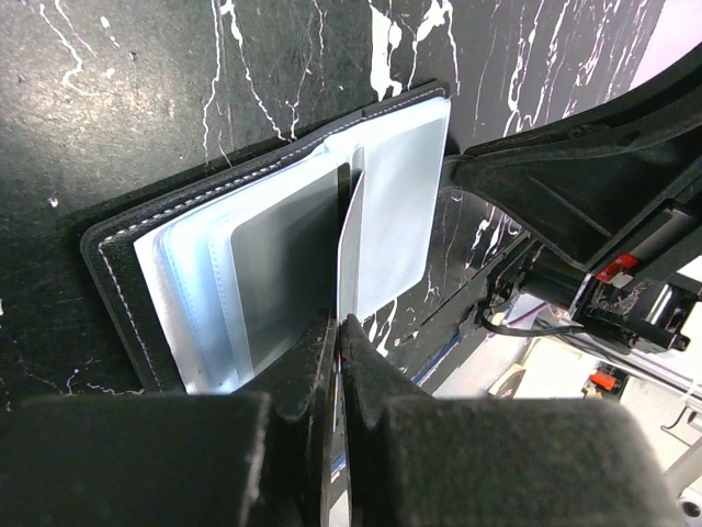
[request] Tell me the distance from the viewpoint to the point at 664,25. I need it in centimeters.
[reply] 51.0
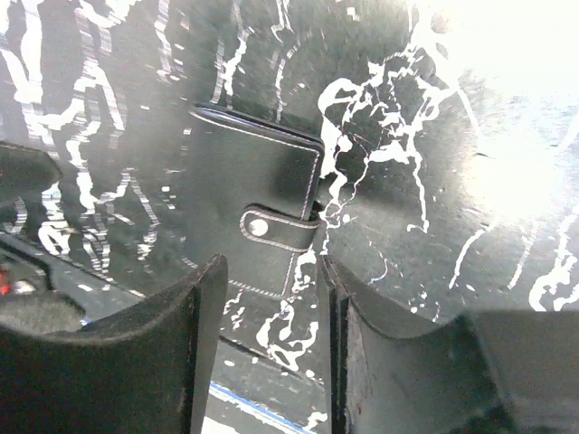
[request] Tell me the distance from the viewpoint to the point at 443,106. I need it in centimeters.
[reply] 16.1
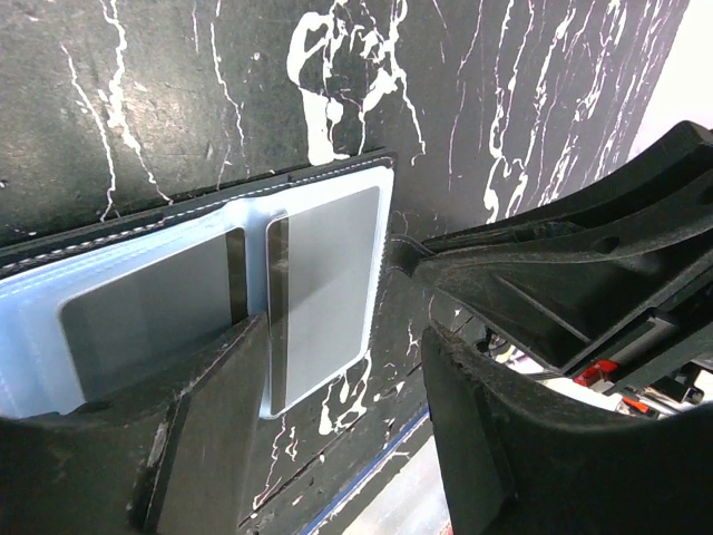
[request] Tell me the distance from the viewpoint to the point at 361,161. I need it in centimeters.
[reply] 16.7
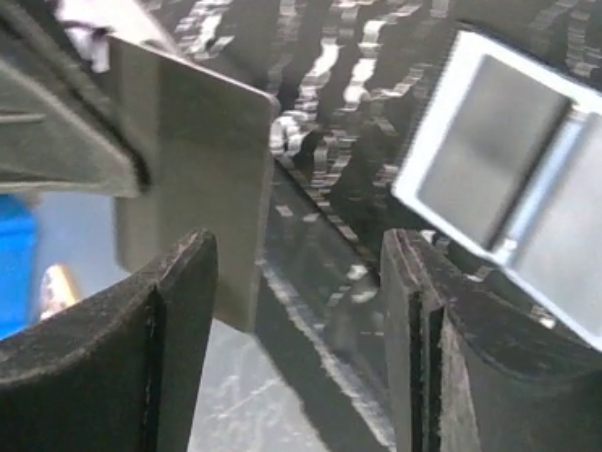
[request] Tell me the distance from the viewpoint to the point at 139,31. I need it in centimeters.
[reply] 58.6
